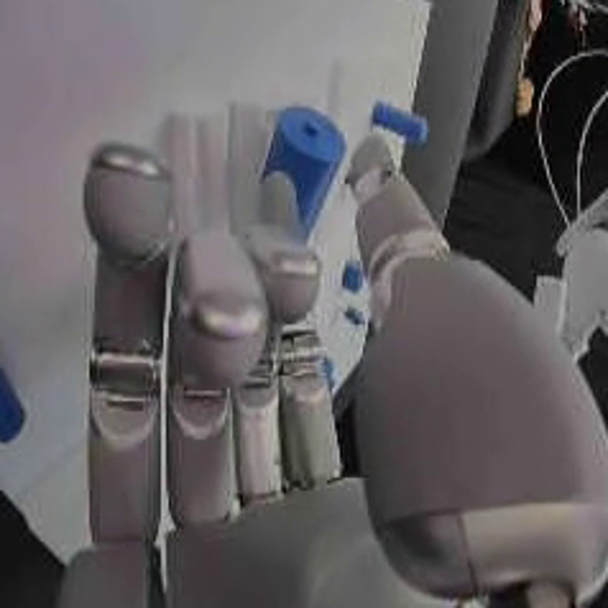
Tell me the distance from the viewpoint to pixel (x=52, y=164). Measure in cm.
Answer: approx. 9.2 cm
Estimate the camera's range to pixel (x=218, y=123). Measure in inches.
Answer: approx. 5.5 in
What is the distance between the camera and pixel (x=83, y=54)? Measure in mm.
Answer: approx. 85 mm
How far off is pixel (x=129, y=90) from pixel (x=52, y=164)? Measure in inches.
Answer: approx. 1.3 in
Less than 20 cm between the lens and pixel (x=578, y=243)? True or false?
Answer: false
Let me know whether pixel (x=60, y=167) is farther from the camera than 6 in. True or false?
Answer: false
